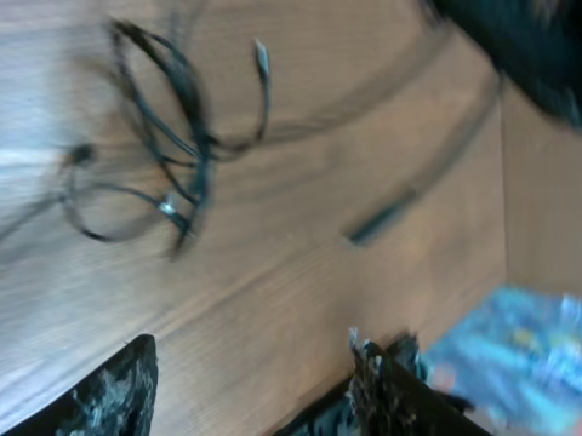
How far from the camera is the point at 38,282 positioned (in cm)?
29.2

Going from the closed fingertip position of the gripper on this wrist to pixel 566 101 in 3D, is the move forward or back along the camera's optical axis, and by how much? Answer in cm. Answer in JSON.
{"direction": "forward", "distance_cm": 4.0}

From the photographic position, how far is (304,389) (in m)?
0.50

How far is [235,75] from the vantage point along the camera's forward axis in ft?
1.33

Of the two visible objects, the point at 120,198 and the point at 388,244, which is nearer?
the point at 120,198

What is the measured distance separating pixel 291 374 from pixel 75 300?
279 mm

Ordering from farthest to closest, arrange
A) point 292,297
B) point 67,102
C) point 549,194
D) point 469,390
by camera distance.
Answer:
point 469,390
point 549,194
point 292,297
point 67,102

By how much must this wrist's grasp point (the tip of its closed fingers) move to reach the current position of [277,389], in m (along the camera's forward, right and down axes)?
(0.376, -0.009, 0.172)

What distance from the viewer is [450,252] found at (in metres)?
0.74

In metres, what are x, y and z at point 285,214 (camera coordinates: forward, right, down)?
(0.462, -0.007, -0.003)

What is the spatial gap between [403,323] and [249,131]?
1.360 ft

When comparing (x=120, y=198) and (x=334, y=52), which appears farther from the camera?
(x=334, y=52)

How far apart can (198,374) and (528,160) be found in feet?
2.56

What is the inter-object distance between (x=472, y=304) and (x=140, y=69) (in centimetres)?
75.4

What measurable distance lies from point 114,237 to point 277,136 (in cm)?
21.0

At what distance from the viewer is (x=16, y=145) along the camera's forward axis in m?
0.28

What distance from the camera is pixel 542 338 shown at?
3.038ft

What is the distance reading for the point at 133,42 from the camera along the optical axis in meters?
0.33

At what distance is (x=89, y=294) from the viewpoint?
0.32 m

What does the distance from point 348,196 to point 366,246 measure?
0.272 ft

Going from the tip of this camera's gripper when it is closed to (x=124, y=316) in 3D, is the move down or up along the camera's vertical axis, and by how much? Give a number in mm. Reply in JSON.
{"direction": "down", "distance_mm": 55}

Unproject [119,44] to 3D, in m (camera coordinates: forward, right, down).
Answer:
(0.324, -0.146, -0.148)

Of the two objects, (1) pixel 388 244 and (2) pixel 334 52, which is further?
(1) pixel 388 244

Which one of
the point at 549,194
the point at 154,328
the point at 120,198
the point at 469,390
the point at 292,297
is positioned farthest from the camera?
the point at 469,390

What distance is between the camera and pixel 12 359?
11.18 inches

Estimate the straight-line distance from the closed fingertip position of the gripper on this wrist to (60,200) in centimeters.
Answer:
27.4

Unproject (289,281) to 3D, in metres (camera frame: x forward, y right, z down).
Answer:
(0.474, -0.003, 0.076)
